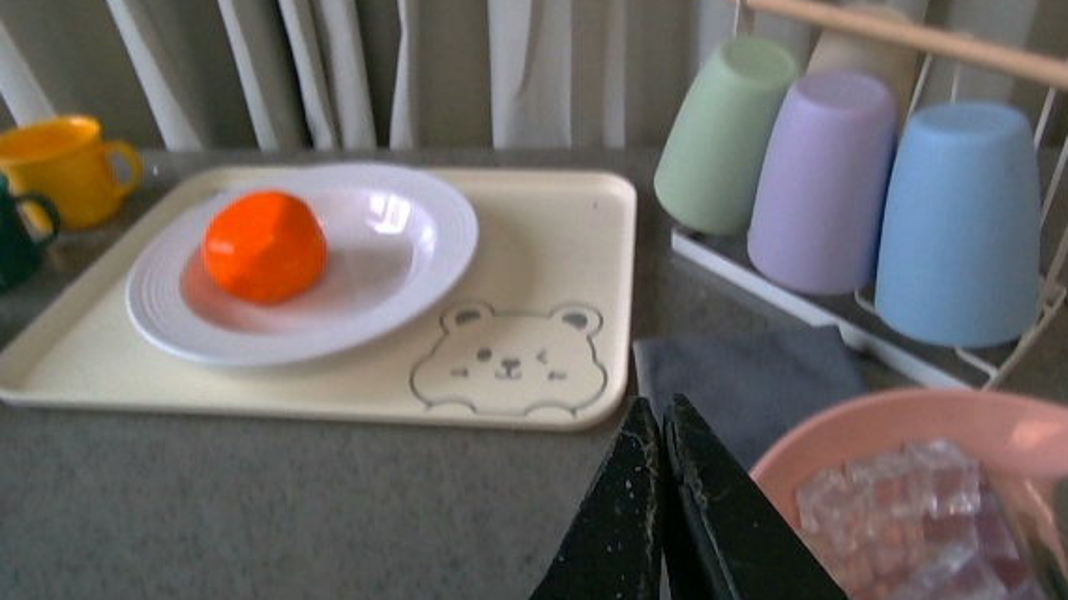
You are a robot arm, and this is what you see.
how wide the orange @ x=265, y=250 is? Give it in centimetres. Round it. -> 7 centimetres
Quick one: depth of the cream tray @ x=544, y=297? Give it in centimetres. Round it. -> 50 centimetres
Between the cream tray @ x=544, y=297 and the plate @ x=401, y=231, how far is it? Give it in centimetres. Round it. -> 13 centimetres
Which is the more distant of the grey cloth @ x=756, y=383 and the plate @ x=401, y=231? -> the plate
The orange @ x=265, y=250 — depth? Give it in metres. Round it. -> 0.46 metres
